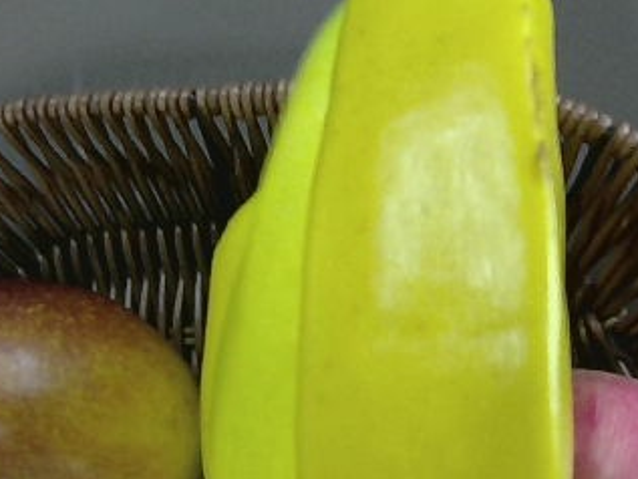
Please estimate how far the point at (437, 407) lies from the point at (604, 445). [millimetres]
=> About 83 mm.
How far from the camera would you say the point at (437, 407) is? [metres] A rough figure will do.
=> Looks like 0.12 m.
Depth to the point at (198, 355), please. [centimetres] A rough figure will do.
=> Somewhere near 28 cm.
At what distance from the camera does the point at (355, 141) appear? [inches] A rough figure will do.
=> Around 5 in.
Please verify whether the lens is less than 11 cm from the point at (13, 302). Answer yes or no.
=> no
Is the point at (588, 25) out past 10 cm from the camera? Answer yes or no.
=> yes
